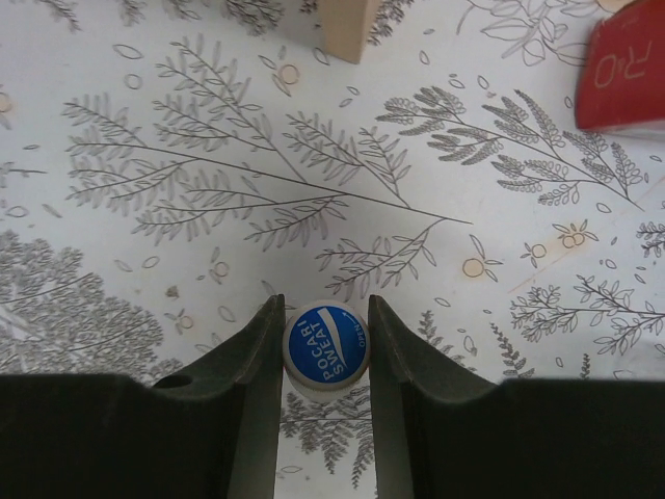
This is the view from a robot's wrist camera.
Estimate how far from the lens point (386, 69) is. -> 0.158 meters.
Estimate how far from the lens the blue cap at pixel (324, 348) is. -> 0.118 meters.
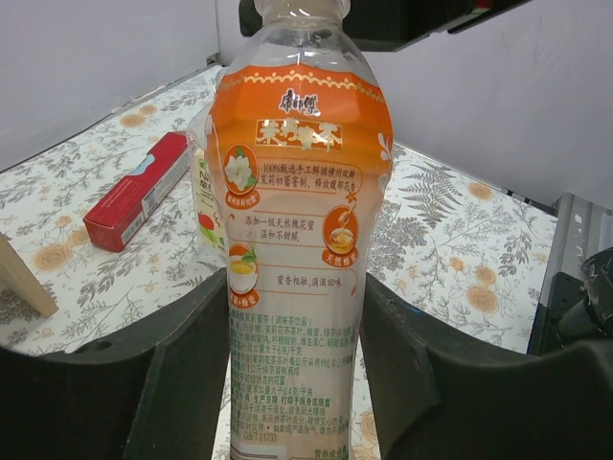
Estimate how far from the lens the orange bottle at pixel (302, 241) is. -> 0.104 meters.
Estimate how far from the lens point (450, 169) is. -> 0.646 meters.
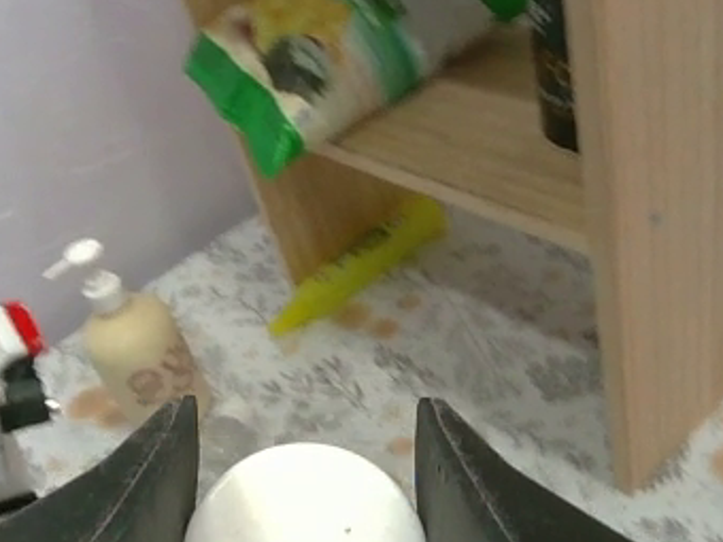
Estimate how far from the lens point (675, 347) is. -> 0.524 meters.
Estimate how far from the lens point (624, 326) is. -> 0.474 meters.
